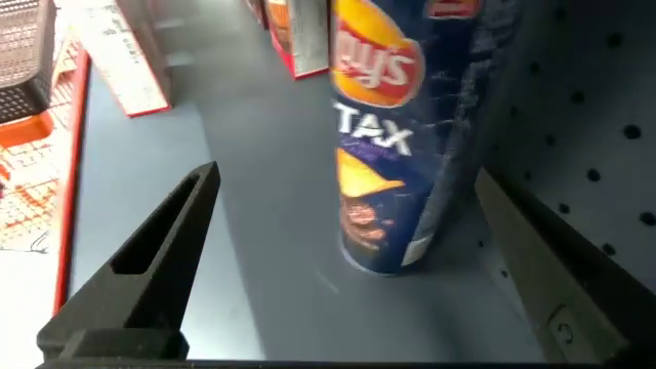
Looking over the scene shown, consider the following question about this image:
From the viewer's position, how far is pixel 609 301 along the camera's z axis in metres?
0.073

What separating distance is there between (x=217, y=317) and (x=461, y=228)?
0.653ft

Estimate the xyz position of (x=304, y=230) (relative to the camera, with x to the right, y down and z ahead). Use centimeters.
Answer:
(-2.2, 4.3, 29.5)

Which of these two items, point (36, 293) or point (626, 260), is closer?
point (626, 260)

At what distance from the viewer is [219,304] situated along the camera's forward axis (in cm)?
25.5

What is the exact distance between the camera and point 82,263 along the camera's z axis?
0.278 meters

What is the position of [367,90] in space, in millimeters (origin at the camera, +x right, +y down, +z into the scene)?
(16, -38, 144)

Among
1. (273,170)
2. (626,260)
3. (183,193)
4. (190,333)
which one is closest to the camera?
(183,193)

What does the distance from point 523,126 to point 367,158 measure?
85 mm

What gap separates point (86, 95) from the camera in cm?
43.4

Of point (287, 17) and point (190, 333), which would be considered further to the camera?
point (287, 17)

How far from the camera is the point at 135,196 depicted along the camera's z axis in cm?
32.3

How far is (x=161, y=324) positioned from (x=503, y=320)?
0.242 metres

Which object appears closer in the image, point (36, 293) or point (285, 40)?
point (36, 293)

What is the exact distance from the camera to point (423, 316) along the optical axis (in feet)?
0.819

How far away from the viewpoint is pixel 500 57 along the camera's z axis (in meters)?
0.133

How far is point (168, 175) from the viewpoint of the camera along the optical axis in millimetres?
340

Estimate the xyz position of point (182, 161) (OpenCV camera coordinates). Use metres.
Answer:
(-0.153, -0.020, 0.353)

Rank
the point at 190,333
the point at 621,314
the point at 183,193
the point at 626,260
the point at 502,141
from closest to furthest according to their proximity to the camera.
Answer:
the point at 621,314
the point at 183,193
the point at 626,260
the point at 502,141
the point at 190,333

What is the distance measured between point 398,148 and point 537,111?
74 millimetres

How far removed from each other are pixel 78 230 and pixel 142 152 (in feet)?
0.330

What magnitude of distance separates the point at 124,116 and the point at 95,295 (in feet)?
1.301

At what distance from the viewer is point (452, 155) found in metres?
0.166
